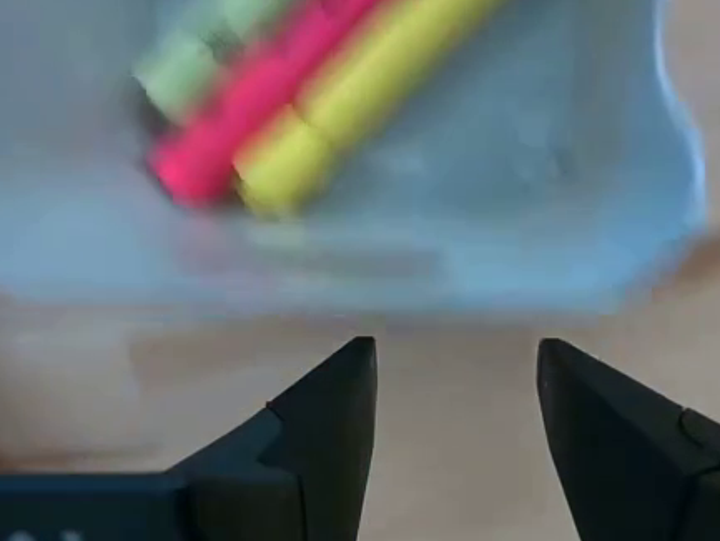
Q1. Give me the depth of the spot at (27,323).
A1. The camera is 20.1 cm from the spot at (27,323).

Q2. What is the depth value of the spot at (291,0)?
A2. It's 15.3 cm away.

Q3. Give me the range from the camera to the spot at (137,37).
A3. The depth is 16.8 cm.

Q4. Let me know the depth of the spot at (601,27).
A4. Roughly 14.5 cm from the viewpoint.

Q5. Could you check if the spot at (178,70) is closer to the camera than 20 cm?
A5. yes

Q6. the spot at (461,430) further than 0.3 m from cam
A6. no

